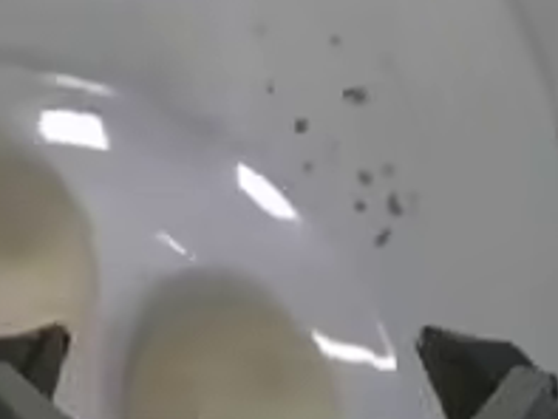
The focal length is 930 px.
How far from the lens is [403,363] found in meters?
0.395

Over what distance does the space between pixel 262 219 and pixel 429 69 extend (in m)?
0.127

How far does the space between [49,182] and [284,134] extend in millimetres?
108

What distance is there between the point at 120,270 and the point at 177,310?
2.7 centimetres

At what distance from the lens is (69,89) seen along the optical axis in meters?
0.329

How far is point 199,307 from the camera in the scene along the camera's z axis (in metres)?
0.351

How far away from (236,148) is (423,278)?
105 millimetres

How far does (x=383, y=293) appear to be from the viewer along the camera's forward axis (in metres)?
0.399

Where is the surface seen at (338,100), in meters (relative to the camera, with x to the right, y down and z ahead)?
(0.025, -0.049, 0.409)

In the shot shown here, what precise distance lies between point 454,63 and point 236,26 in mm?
119

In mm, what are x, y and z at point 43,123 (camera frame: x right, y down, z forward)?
(-84, -31, 324)

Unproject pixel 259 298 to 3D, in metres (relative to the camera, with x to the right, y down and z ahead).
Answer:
(-0.008, 0.034, 0.364)

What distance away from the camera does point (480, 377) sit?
195 millimetres

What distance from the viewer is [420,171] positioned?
42.7 cm

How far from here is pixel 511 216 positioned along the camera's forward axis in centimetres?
44.8

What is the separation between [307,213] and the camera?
38.4cm

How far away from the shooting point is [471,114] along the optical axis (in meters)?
0.449
